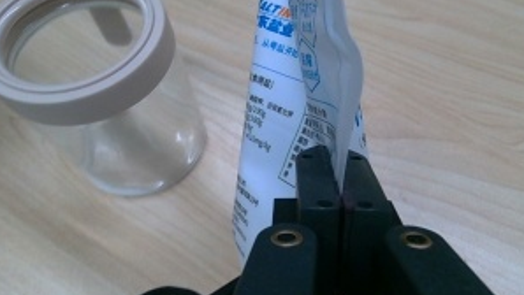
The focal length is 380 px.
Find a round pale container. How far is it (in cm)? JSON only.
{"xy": [78, 62], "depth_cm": 26.9}
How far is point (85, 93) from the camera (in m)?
0.146
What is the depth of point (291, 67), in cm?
12.6
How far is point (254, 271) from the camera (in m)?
0.064
